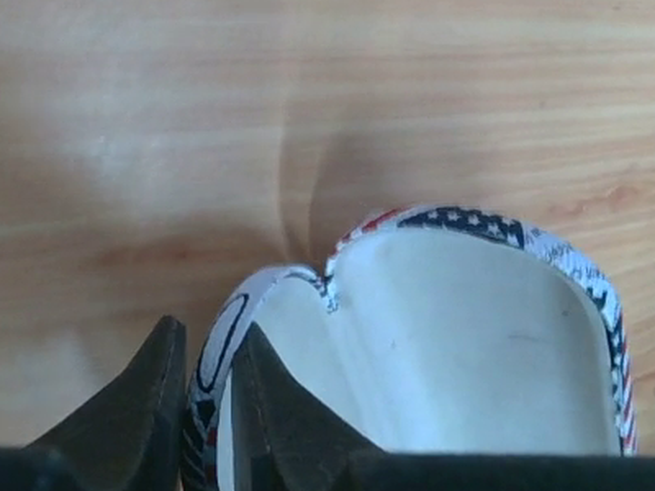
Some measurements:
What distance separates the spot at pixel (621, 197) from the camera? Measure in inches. 9.1 in
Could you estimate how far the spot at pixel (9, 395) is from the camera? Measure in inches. 5.5 in
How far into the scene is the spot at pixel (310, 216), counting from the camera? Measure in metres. 0.166 m
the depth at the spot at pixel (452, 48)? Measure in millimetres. 171 mm
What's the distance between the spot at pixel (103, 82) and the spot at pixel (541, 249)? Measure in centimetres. 10.1 cm
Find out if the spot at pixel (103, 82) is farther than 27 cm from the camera no
